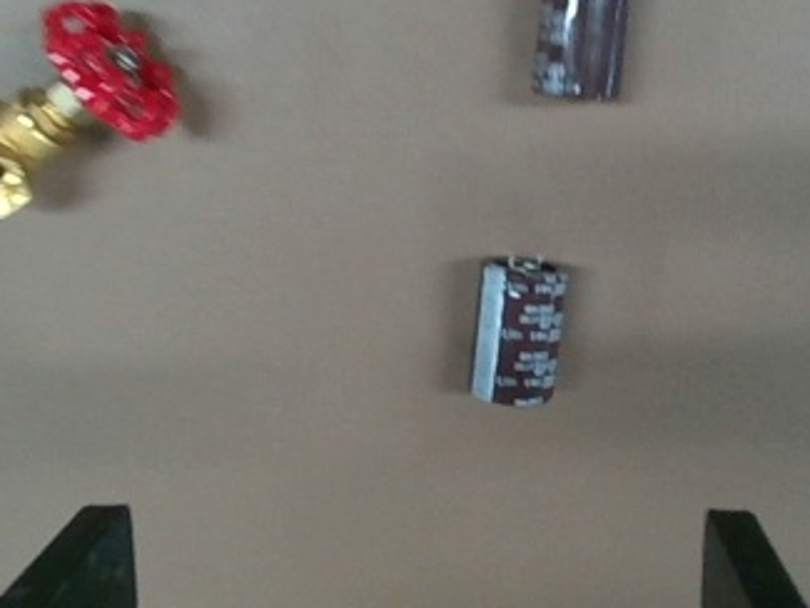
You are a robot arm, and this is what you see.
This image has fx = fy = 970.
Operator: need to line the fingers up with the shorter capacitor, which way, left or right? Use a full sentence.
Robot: To grasp the shorter capacitor, the jaws have to slide right.
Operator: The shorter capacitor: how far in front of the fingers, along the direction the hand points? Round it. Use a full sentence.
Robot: The remaining forward travel before the fingers are even with the shorter capacitor is 16 centimeters.
